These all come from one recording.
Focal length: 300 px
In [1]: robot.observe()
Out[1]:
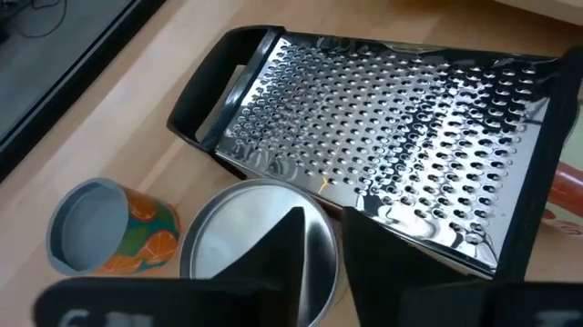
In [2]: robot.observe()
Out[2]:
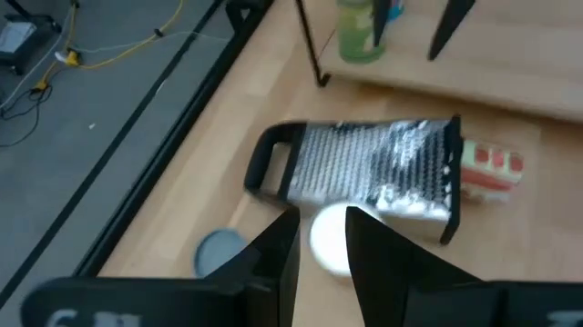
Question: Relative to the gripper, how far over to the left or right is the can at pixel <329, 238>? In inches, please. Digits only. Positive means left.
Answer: -0.8

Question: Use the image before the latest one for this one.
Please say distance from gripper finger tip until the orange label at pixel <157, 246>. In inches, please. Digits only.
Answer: 6.1

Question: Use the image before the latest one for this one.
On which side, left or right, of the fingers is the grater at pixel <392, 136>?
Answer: right

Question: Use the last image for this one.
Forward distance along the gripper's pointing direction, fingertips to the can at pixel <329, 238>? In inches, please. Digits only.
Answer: 5.0

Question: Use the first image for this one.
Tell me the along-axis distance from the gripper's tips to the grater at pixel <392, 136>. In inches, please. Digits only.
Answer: 2.2

